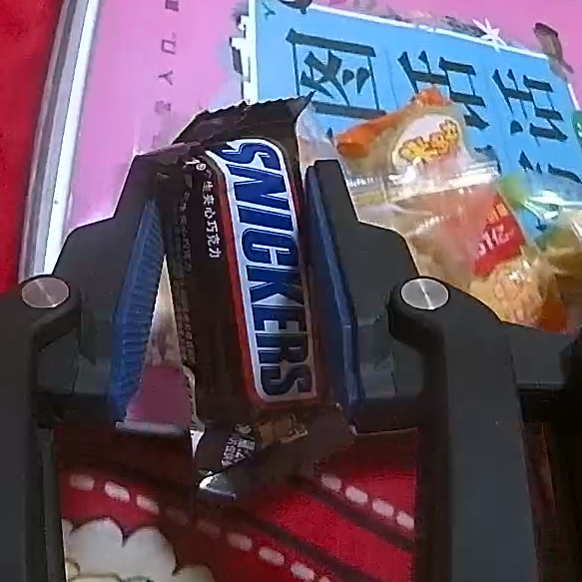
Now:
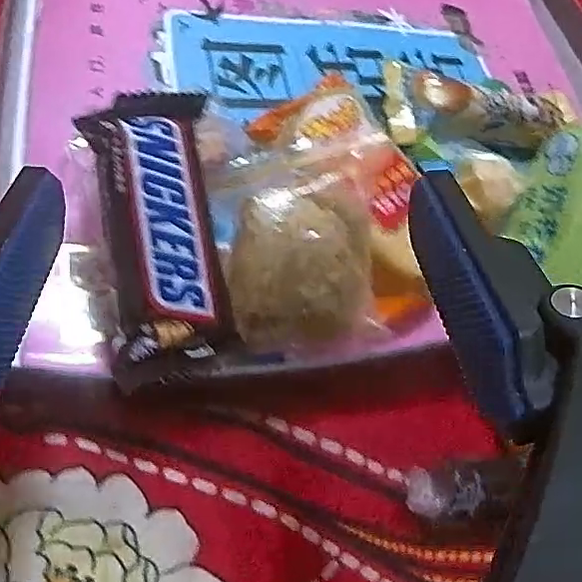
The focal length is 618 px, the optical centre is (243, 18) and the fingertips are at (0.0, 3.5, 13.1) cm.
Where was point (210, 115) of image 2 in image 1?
[300, 124]
